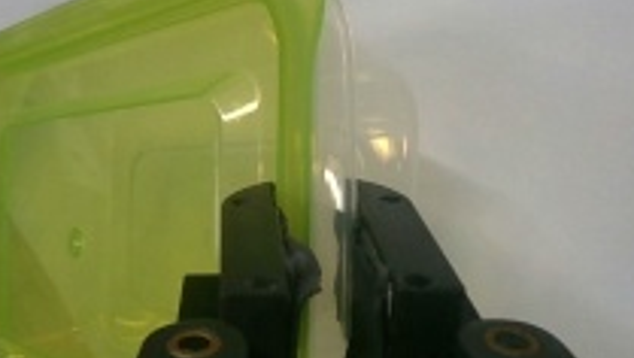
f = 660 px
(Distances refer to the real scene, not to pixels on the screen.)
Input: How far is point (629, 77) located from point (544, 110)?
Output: ~1.9 centimeters
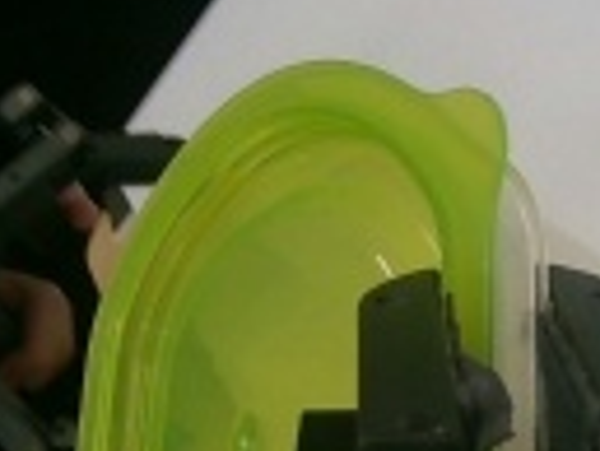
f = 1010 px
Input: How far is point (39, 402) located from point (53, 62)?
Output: ~88.2 centimeters
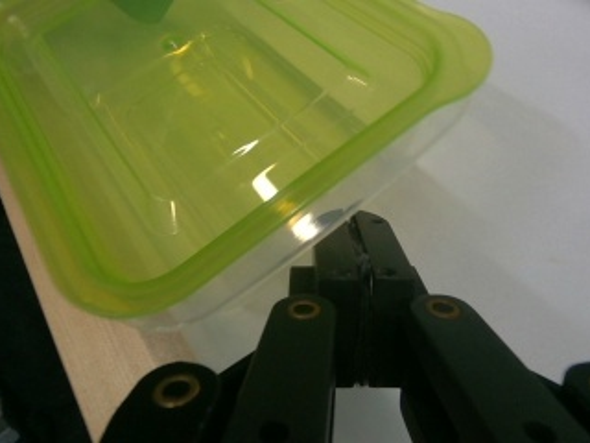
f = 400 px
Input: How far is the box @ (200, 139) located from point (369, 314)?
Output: ~13.0 centimeters
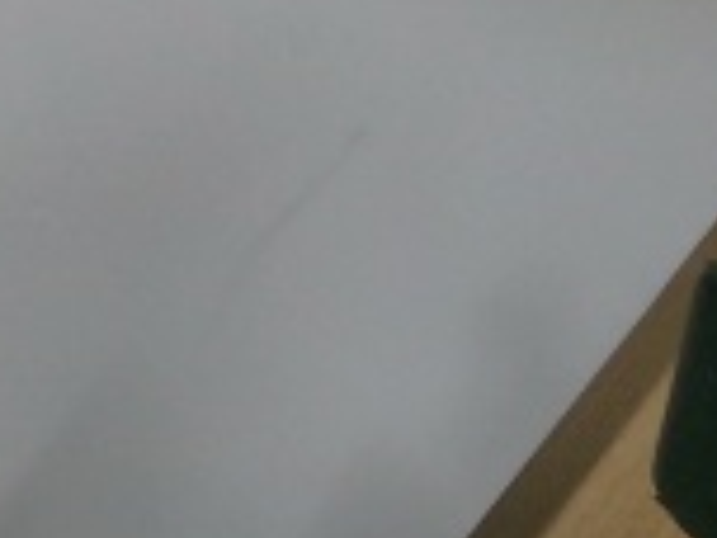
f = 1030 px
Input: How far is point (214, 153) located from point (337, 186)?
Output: ~1.8 centimeters
